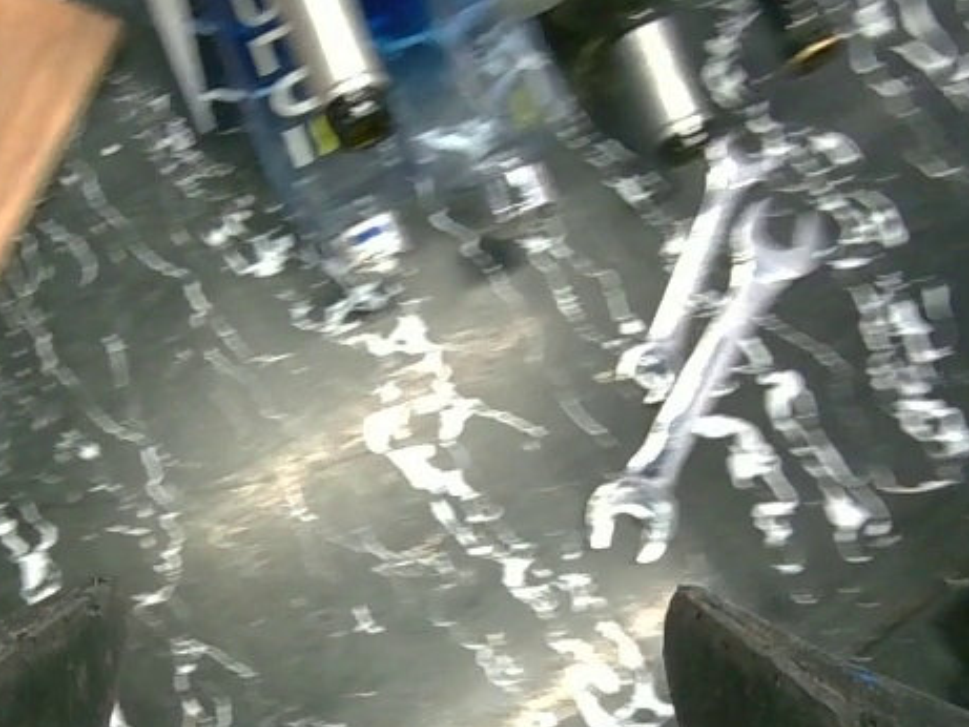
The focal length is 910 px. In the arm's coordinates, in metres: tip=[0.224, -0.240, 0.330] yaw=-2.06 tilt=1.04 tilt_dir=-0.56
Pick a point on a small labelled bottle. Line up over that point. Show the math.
Small labelled bottle: pixel (610, 28)
Where the gripper would land: (330, 628)
Gap right in the picture ≈ 0.141 m
Gap up in the picture ≈ 0.310 m
Picture right, in the arm's axes = (cos(yaw), sin(yaw)) = (cos(-2.06), sin(-2.06)) = (-0.470, -0.883)
Picture up, in the arm's axes = (-sin(yaw), cos(yaw)) = (0.883, -0.470)
Move = gap right · picture right + gap up · picture up = 0.141 · (-0.470, -0.883) + 0.310 · (0.883, -0.470) = (0.207, -0.270) m
Target = tip + move = (0.224, -0.240) + (0.207, -0.270) = (0.431, -0.510) m
Distance to move = √(0.207² + (-0.270)²) = 0.340 m
Lined up before the move (within 0.02 m)? 0.340 ≥ 0.02, so no
